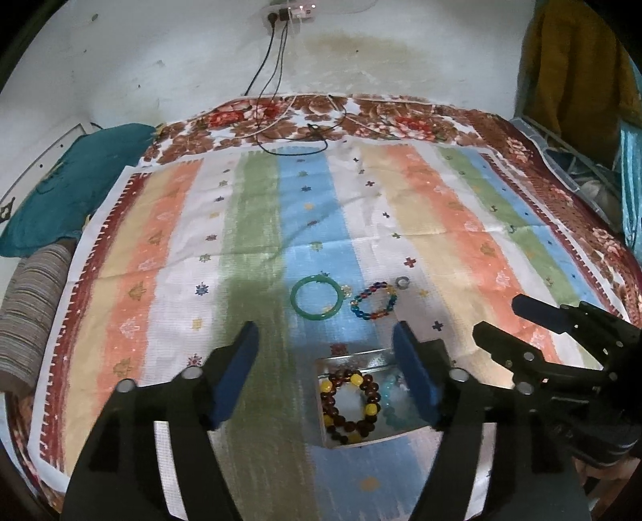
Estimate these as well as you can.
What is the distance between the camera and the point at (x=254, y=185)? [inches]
20.5 inches
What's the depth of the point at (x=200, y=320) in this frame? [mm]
313 millimeters
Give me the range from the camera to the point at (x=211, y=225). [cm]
43.7 centimeters
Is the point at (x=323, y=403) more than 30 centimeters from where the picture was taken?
nope
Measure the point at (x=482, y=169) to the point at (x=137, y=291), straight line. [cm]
96.1 centimeters
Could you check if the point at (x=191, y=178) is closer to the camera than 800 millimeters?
yep
